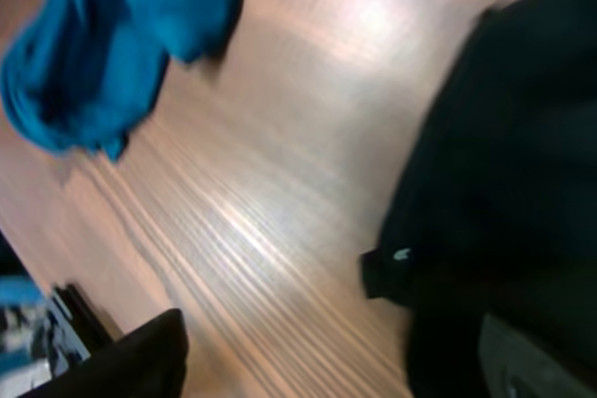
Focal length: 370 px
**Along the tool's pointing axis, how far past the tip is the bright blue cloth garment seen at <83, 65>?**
About 29.3 centimeters.

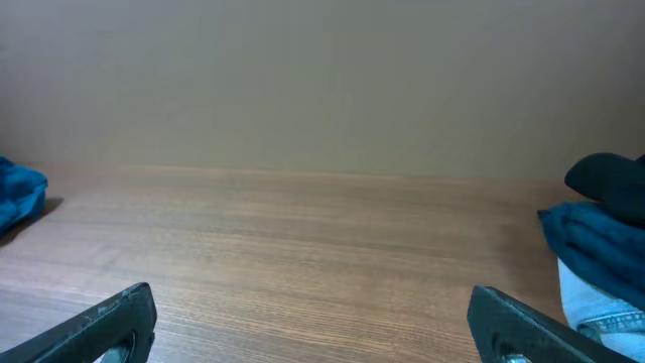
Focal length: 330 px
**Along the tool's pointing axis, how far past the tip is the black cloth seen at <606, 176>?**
About 23.3 centimeters.

